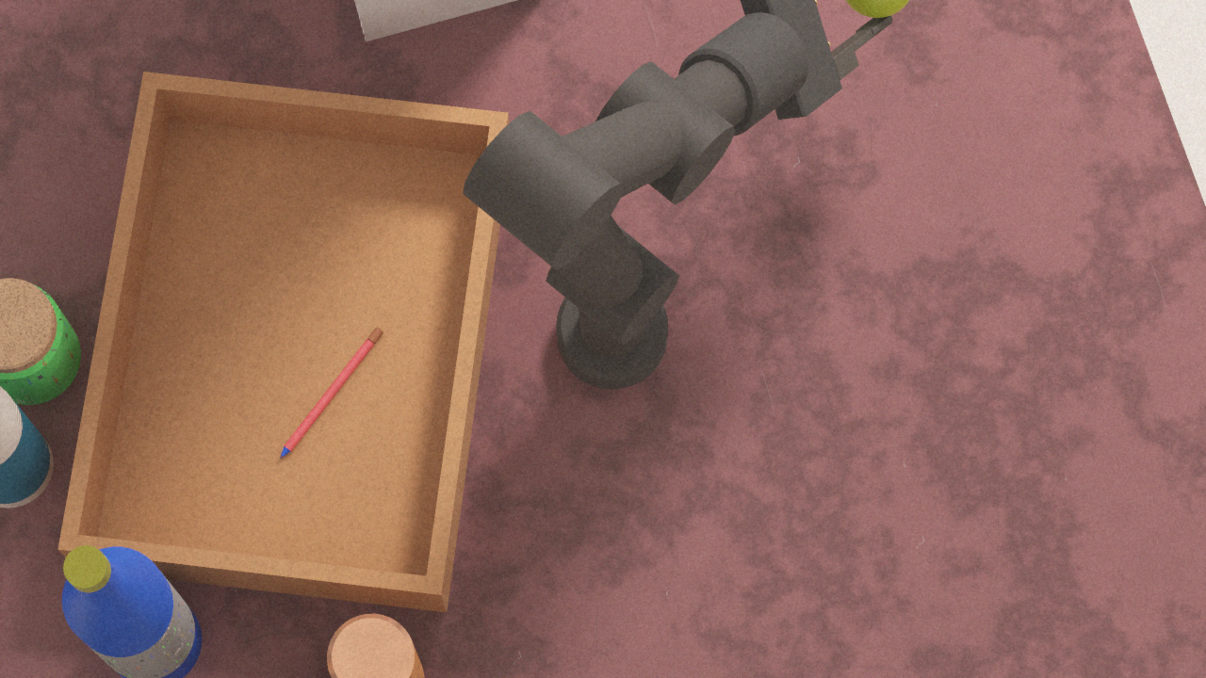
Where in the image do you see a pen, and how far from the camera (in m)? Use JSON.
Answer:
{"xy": [332, 391], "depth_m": 2.217}

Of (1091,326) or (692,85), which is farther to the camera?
(1091,326)

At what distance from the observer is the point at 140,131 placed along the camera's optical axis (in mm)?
2211

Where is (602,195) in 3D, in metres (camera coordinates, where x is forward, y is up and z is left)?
(1.697, 0.089, 0.000)

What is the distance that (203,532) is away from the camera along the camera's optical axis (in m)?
2.192

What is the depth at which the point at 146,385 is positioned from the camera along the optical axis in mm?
2226

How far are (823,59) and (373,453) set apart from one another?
0.491 metres

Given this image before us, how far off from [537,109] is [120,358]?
0.406 metres

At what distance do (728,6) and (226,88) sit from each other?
433mm

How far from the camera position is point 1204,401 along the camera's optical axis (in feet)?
7.299

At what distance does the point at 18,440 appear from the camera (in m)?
2.085

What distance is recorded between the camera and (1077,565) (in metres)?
2.187

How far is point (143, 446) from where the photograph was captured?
221.2 cm

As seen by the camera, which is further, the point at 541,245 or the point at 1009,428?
the point at 1009,428

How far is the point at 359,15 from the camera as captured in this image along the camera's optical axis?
7.464 ft

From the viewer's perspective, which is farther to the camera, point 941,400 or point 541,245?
point 941,400

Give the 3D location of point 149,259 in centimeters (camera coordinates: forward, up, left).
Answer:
(225.6, 6.6, 37.5)

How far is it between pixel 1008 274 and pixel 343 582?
60.6cm
